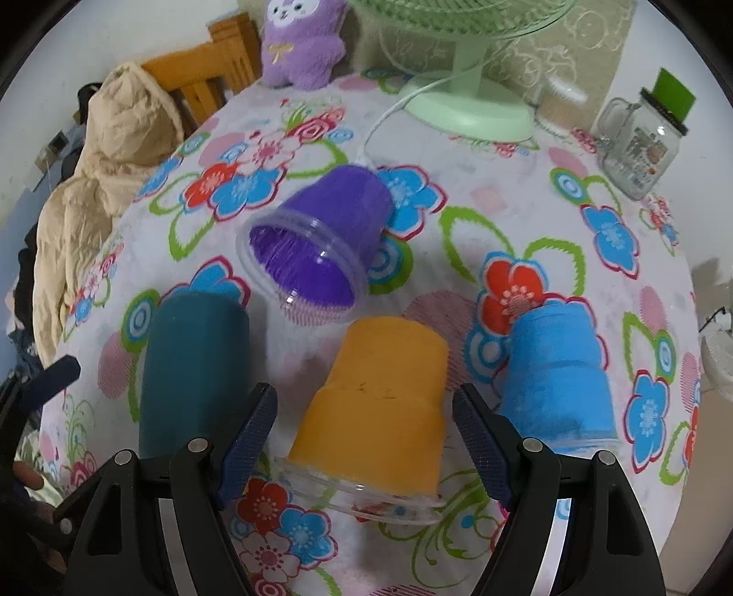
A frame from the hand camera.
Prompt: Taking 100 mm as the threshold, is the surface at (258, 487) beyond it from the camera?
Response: Yes.

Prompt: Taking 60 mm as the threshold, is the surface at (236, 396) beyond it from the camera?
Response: Yes.

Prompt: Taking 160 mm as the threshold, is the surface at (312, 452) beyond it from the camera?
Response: No.

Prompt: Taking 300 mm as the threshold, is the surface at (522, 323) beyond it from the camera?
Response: No.

